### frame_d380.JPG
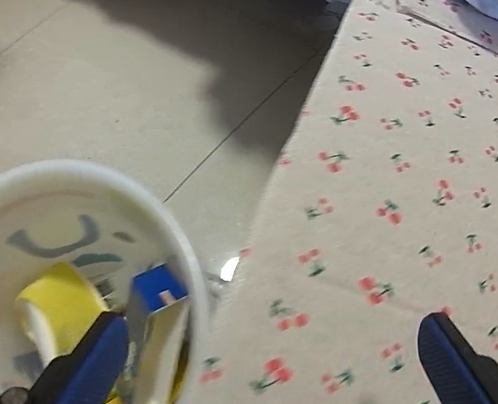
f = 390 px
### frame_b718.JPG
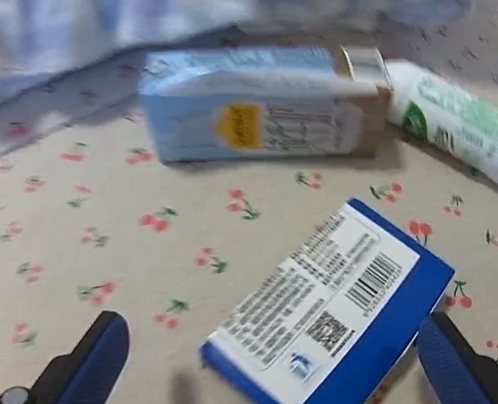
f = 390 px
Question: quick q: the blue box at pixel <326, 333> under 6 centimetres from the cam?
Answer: Nope

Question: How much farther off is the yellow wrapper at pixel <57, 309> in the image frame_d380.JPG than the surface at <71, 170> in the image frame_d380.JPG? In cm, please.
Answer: Around 4 centimetres

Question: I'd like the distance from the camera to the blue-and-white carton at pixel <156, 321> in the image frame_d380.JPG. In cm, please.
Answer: Around 20 centimetres

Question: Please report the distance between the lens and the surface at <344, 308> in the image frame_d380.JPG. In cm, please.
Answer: Around 17 centimetres

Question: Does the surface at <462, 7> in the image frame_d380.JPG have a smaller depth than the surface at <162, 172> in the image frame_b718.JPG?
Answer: Nope

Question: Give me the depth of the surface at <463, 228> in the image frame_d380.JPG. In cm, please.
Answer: Around 20 centimetres

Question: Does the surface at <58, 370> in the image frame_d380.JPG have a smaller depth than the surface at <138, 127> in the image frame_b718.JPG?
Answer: Yep

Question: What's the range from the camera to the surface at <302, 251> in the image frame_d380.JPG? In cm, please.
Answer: Around 19 centimetres

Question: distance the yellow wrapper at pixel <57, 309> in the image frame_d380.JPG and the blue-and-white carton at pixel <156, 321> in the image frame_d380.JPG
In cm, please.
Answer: Around 11 centimetres

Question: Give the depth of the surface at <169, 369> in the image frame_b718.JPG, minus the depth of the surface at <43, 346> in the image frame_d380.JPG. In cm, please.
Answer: -7 centimetres

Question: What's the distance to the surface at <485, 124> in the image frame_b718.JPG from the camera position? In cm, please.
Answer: Around 17 centimetres

